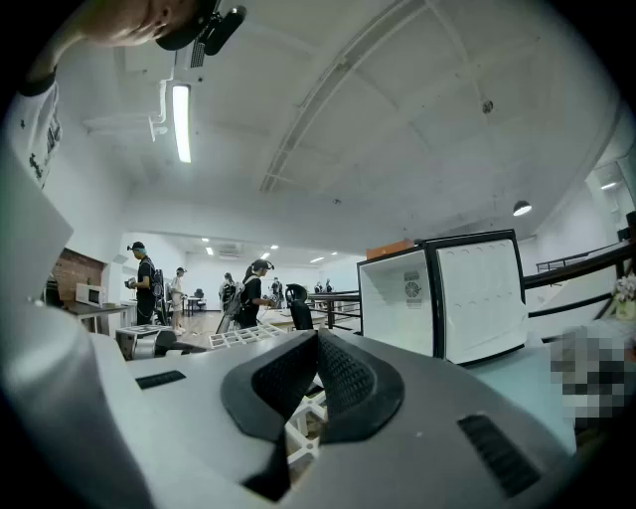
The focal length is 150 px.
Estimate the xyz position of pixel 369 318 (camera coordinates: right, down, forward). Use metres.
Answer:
(0.262, 0.336, 0.739)

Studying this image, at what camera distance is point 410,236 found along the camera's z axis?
4.719m

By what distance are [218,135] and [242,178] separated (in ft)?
3.371

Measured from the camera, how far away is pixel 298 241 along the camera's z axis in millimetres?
3382

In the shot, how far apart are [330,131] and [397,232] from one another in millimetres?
3785

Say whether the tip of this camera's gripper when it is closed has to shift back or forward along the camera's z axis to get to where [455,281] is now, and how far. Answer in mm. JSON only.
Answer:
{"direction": "forward", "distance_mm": 272}

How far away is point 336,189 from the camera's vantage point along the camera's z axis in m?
3.433

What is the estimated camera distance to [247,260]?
18.396ft

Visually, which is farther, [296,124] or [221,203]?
[221,203]

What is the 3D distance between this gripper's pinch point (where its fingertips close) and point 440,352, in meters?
0.540

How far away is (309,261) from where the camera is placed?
5065 mm

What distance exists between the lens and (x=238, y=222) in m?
2.848

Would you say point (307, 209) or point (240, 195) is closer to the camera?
point (240, 195)

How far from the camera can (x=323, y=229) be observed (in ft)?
12.033

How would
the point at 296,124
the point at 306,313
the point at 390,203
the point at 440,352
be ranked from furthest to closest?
the point at 390,203 > the point at 296,124 > the point at 306,313 > the point at 440,352

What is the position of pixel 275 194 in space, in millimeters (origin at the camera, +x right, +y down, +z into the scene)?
(-1005, -1399, 3243)

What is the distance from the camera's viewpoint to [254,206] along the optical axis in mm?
3029

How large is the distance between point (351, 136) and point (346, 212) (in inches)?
77.97

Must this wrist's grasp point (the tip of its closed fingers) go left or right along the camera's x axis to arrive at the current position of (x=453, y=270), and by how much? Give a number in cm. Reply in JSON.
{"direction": "right", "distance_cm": 43.8}

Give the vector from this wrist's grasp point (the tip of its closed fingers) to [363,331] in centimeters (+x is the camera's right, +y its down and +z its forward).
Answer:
(23.2, 34.1, 60.5)

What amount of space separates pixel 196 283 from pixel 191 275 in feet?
1.242

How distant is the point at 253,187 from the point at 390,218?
12.595ft

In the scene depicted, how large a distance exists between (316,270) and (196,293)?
4608mm

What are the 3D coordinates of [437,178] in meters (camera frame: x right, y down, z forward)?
(2.759, -1.793, 2.750)

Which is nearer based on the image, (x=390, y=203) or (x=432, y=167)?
(x=432, y=167)

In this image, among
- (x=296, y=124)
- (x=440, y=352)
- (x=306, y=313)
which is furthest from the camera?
(x=296, y=124)

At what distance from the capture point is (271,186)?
2979mm
